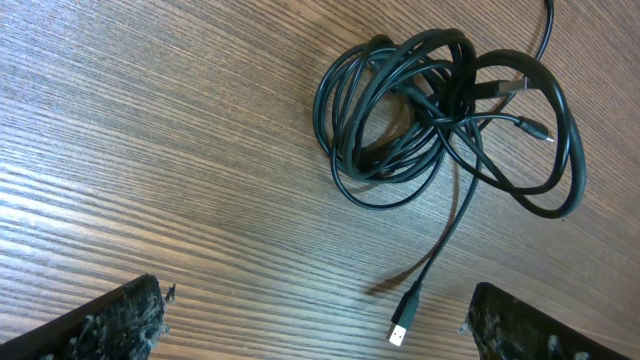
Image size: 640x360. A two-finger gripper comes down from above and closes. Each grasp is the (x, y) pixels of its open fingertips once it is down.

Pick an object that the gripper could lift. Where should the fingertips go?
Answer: [[490, 191], [545, 147]]

